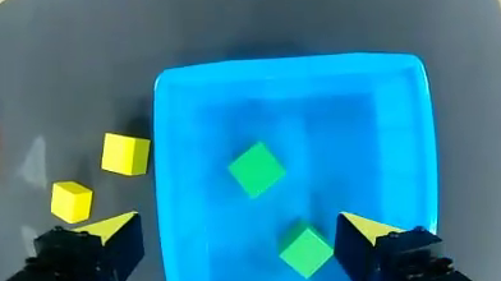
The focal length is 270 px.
Trimming a strip off just one side edge, which side, right or left, would you crop to cut out the yellow cube at (x=125, y=156) but keep the green cube at (x=256, y=169)?
left
If the photo were rotated 180 degrees, would the yellow cube at (x=125, y=156) be to the right or left of the green cube at (x=256, y=169)?
right
